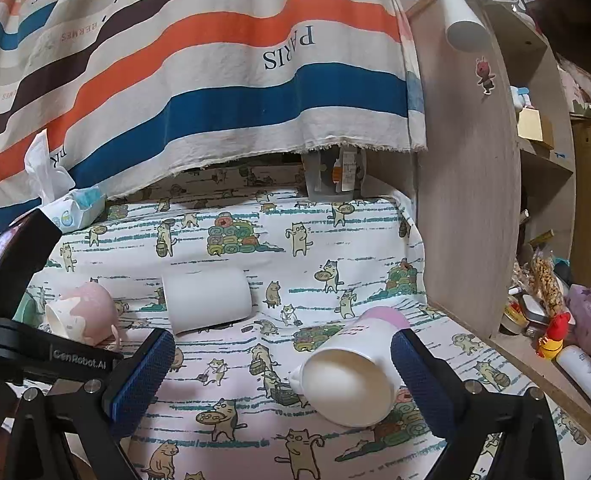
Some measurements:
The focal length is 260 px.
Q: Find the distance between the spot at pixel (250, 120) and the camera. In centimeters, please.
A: The spot at pixel (250, 120) sits 35.6 centimetres from the camera.
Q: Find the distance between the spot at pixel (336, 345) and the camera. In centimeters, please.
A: The spot at pixel (336, 345) sits 17.2 centimetres from the camera.
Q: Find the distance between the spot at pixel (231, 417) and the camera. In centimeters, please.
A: The spot at pixel (231, 417) sits 18.1 centimetres from the camera.
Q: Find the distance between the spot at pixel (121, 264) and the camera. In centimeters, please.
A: The spot at pixel (121, 264) sits 33.5 centimetres from the camera.
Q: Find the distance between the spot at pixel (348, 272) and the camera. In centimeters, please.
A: The spot at pixel (348, 272) sits 40.8 centimetres from the camera.
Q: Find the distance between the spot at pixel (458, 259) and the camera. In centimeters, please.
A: The spot at pixel (458, 259) sits 31.9 centimetres from the camera.
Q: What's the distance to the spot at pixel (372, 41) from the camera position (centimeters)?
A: From the look of it, the spot at pixel (372, 41) is 28.9 centimetres from the camera.
